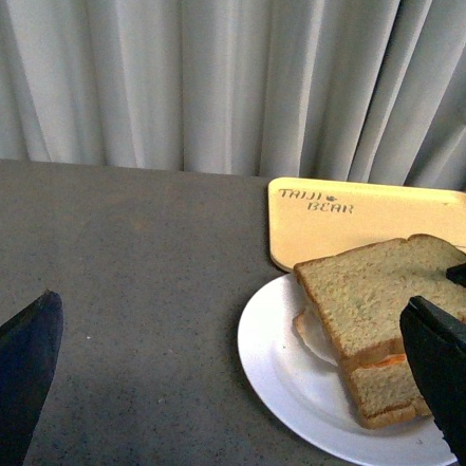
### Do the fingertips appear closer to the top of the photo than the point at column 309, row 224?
No.

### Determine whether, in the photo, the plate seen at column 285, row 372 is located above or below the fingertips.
In the photo, the plate seen at column 285, row 372 is below the fingertips.

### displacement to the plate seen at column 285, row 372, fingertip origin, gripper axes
The TCP reaches the plate seen at column 285, row 372 after a tool-frame translation of 73 millimetres to the right, 225 millimetres down and 168 millimetres forward.

